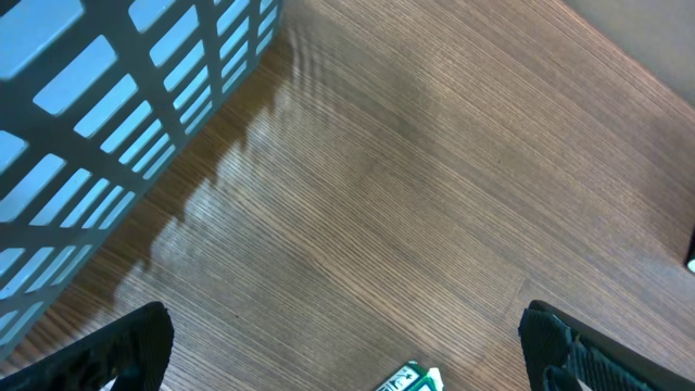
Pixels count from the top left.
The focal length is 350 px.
[request] the depth at point x=496, y=239?
A. 14.2 centimetres
B. 30.5 centimetres
C. 141.0 centimetres
D. 65.6 centimetres
[reply] B
[request] the depth at point x=285, y=133?
A. 15.8 centimetres
B. 28.5 centimetres
[reply] B
[request] the depth at point x=442, y=163?
A. 15.4 centimetres
B. 30.9 centimetres
[reply] B
[request] the depth at point x=399, y=153?
A. 72.5 centimetres
B. 46.8 centimetres
C. 30.2 centimetres
D. 19.5 centimetres
[reply] C
[request] the depth at point x=49, y=130?
A. 6.7 centimetres
B. 11.2 centimetres
[reply] B
[request] the depth at point x=642, y=298?
A. 32.4 centimetres
B. 17.6 centimetres
[reply] A
[request] How much distance separates the camera from point x=401, y=32?
A. 32.7 centimetres
B. 7.1 centimetres
C. 15.3 centimetres
[reply] A
